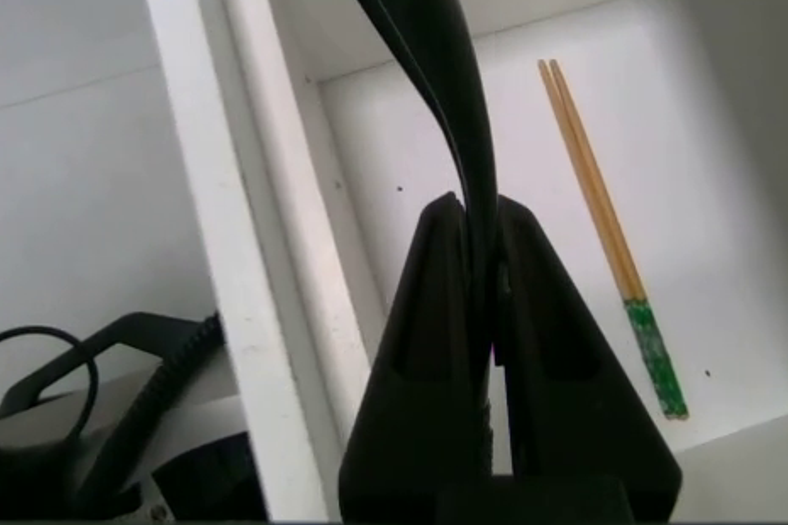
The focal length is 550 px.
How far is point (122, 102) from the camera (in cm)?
78.6
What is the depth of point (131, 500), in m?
0.49
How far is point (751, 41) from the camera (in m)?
0.36
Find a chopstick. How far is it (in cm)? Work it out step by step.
Pixel: (588, 176)
Endpoints: (549, 65), (678, 416)
Span in the image = √((678 − 549)² + (416 − 65)²) = 374 px
Actual span ≈ 23.5 cm
Depth = focal length × actual span ÷ span in the image = 550 × 23.5 ÷ 374 = 34.6 cm
